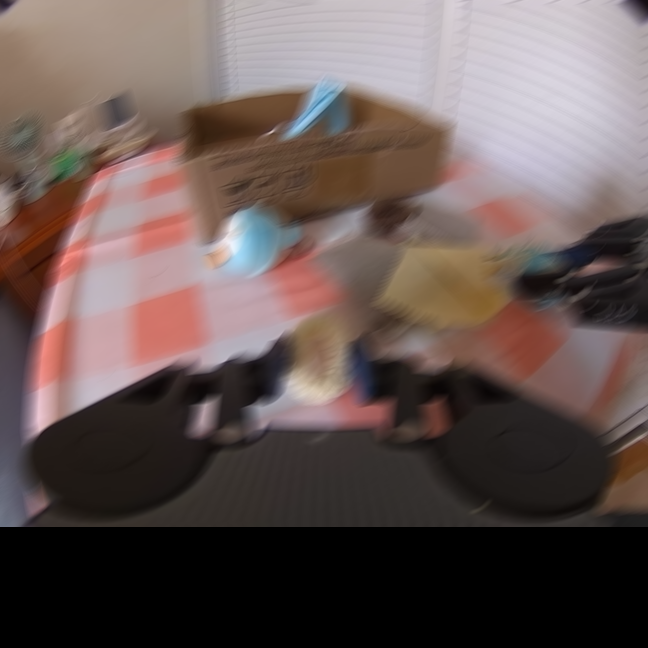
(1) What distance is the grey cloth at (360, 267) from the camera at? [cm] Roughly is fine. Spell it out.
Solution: Twenty centimetres
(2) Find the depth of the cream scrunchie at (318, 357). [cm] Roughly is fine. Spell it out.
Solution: Fifteen centimetres
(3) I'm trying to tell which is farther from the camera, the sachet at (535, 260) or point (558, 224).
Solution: Point (558, 224)
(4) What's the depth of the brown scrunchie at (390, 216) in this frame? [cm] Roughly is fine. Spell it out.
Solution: Twenty-five centimetres
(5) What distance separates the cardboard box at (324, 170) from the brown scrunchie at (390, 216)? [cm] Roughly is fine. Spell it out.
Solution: Seven centimetres
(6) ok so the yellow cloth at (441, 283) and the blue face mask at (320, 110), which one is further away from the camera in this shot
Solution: The blue face mask
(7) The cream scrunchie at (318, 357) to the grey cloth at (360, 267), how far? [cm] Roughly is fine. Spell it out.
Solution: Seven centimetres
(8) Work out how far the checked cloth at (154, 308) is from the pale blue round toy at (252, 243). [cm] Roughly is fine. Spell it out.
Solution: Nine centimetres
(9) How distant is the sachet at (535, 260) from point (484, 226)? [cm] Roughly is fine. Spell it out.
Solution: Nine centimetres
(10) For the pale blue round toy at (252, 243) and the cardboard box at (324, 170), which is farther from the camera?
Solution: The cardboard box
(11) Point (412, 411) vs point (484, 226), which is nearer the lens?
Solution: Point (412, 411)
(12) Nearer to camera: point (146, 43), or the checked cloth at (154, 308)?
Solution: The checked cloth at (154, 308)
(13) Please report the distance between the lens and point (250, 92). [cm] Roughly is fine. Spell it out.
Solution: Eighty-one centimetres
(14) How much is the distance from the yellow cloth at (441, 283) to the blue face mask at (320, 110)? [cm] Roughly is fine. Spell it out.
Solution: Twenty-five centimetres
